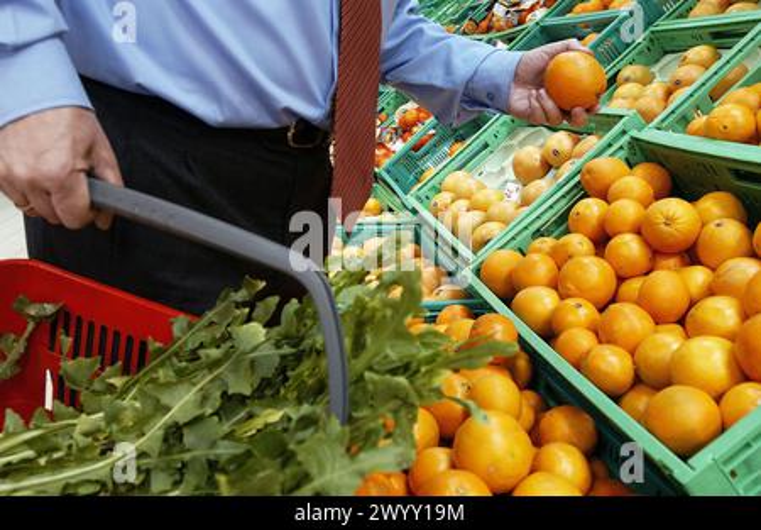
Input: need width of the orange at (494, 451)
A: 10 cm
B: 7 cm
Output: B
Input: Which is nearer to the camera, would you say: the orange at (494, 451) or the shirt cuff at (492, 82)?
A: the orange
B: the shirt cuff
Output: A
